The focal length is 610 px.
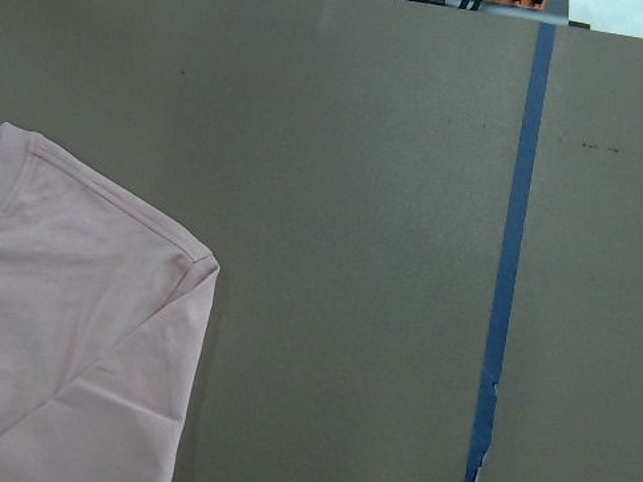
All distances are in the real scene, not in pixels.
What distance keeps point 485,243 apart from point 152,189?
0.645ft

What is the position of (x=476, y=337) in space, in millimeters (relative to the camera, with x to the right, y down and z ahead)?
(84, 53, 336)

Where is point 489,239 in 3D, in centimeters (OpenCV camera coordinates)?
(9.5, -0.1, 35.2)

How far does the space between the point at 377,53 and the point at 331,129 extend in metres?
0.059

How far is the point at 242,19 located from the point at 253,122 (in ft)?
0.244

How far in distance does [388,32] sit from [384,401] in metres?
0.226

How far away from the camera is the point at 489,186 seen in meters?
0.361

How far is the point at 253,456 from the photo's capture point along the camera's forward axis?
0.320 metres

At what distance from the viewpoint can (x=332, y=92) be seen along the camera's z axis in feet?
1.245

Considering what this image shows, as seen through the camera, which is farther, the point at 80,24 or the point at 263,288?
the point at 80,24

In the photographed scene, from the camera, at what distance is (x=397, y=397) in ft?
1.076

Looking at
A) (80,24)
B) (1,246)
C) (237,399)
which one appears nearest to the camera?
(237,399)

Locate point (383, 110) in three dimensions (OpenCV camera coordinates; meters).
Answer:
(0.037, -0.079, 0.376)

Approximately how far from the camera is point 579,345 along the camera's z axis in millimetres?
335

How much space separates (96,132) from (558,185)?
27.8 centimetres

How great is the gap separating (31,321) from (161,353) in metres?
0.078

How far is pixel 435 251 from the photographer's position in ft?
1.149

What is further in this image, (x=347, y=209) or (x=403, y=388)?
(x=347, y=209)

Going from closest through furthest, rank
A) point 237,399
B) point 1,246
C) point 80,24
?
point 237,399 < point 1,246 < point 80,24

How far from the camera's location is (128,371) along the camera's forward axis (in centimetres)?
33.2

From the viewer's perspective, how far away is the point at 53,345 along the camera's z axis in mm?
336

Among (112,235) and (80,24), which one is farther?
(80,24)

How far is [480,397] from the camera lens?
0.328 meters
